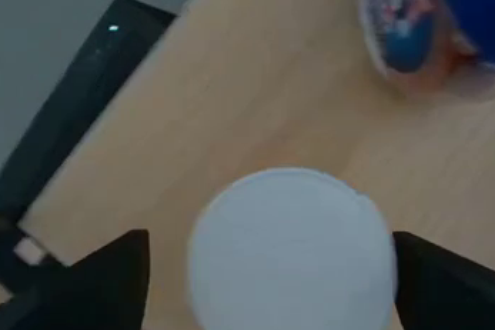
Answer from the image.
How far the fingers are from the white-capped bottle seen at [291, 270]?
16 mm
